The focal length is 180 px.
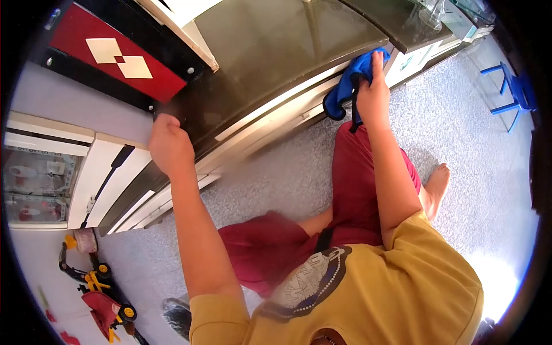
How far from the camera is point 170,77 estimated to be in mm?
271

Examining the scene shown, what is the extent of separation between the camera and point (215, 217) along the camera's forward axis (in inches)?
26.58

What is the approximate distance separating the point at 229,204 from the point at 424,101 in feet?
3.12

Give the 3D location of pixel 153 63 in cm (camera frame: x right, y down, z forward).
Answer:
(-21.2, -19.1, 21.7)

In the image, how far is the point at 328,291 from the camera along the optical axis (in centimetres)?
19.6

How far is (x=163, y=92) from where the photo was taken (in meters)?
0.29

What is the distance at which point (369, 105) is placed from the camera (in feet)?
0.88

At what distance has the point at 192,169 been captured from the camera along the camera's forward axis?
0.29 m

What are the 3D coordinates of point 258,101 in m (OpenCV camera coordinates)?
(-0.024, -0.120, 0.288)

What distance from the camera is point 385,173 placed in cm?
28.0

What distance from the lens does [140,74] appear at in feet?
0.72

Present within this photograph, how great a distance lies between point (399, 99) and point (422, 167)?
11.44 inches

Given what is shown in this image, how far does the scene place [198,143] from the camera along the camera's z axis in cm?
32.8

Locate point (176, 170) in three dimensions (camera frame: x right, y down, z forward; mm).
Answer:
(-167, -1, 273)

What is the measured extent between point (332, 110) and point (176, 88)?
340 mm

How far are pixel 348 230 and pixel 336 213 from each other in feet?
0.26

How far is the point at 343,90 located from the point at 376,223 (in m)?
0.34
